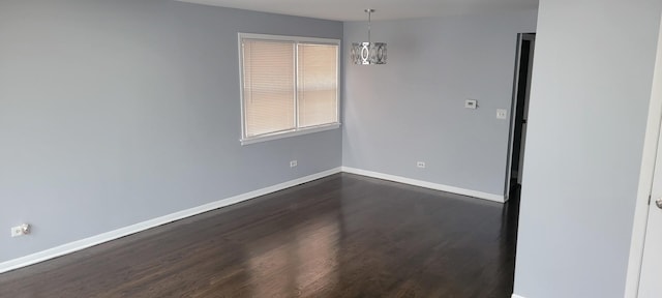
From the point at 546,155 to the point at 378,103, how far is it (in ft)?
12.1

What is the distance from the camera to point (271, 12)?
17.3ft

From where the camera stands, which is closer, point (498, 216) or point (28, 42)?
point (28, 42)

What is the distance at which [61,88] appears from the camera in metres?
3.66

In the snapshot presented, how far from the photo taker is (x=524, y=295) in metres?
2.95

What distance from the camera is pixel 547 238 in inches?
110

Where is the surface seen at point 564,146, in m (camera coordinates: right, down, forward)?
(1.42, -0.02, 2.64)

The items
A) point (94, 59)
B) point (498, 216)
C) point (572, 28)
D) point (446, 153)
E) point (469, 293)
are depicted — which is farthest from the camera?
point (446, 153)

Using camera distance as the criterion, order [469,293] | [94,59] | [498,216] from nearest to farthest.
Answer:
[469,293] < [94,59] < [498,216]

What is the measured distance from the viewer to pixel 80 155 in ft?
12.6

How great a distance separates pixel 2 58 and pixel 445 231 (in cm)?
412

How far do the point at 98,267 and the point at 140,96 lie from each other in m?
1.61

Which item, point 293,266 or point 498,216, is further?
point 498,216

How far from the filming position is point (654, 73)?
2209 mm

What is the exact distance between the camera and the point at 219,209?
16.6ft

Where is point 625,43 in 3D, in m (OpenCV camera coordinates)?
(1.59, -0.57, 2.36)

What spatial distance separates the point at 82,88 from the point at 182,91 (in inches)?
39.3

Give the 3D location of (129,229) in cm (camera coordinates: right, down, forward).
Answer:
(-199, 79, 430)

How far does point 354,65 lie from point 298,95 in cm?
105

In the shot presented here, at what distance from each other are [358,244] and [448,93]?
256 cm

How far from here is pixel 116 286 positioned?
331 cm

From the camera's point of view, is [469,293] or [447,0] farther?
[447,0]

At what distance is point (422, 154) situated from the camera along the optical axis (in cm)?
600
